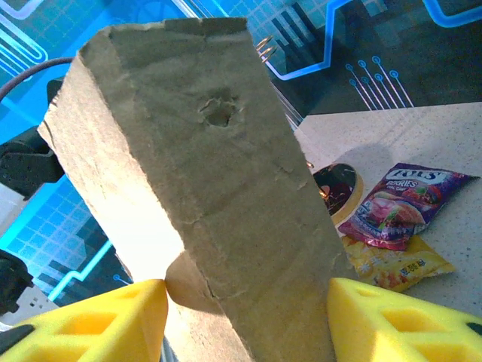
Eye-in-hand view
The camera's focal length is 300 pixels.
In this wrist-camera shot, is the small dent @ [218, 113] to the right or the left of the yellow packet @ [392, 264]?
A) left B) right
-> A) left
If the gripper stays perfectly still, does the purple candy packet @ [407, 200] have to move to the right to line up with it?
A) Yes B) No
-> B) No
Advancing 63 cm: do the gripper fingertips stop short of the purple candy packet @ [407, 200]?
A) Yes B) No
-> B) No
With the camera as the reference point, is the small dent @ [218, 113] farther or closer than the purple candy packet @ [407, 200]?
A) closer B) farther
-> A) closer
